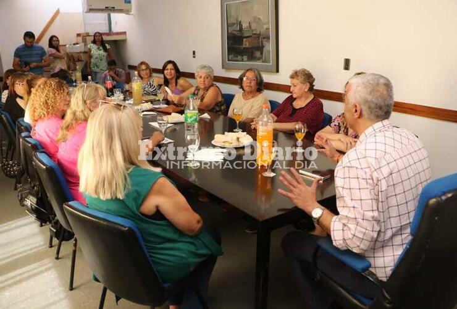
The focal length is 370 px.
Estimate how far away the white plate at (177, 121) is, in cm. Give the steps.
Opposite edges: (168, 122), (183, 120)
Actual size ≈ 12.5 cm
Size in pixels = √((183 − 168)² + (122 − 120)²) = 15 px
Distance from the camera = focal length × actual size / size in pixels = 370 × 12.5 / 15 = 308.3 cm
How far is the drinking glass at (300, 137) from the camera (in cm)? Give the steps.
Opposite edges: (301, 123), (296, 153)
Actual size ≈ 17.6 cm
Size in pixels = √((301 − 296)² + (153 − 123)²) = 30 px
Distance from the camera = focal length × actual size / size in pixels = 370 × 17.6 / 30 = 217.1 cm
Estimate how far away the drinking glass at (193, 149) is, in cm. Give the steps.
Opposite edges: (192, 135), (192, 168)
Actual size ≈ 19.9 cm
Size in pixels = 168 − 135 = 33 px
Distance from the camera = focal length × actual size / size in pixels = 370 × 19.9 / 33 = 223.1 cm
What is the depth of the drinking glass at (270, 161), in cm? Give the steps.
Opposite edges: (275, 145), (263, 175)
Actual size ≈ 16.4 cm
Size in pixels = √((275 − 263)² + (175 − 145)²) = 32 px
Distance from the camera = focal length × actual size / size in pixels = 370 × 16.4 / 32 = 189.6 cm
